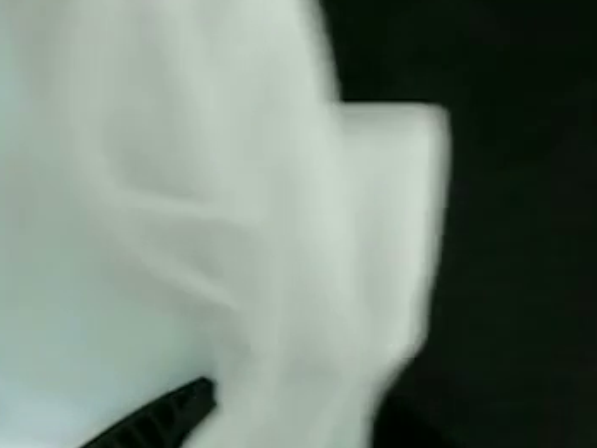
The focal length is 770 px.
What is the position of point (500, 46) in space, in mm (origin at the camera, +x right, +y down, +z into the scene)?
(26, -23, 103)

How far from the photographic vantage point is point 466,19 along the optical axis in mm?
102

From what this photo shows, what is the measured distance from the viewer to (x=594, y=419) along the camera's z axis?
0.407 ft

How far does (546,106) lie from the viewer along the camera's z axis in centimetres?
10.6

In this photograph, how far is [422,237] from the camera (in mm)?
124

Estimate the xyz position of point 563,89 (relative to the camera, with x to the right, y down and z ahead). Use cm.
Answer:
(3.5, -1.8, 10.5)

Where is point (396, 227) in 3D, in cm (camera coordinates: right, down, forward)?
(1.6, 0.1, 12.5)

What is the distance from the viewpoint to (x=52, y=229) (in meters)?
0.126

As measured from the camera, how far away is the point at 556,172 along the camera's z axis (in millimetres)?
109

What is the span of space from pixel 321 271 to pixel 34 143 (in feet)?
0.166

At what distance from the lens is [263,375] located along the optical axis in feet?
0.425

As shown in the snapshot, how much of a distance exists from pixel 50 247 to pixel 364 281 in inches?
2.07

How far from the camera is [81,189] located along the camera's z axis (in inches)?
4.92

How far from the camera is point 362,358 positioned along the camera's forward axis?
0.420 feet
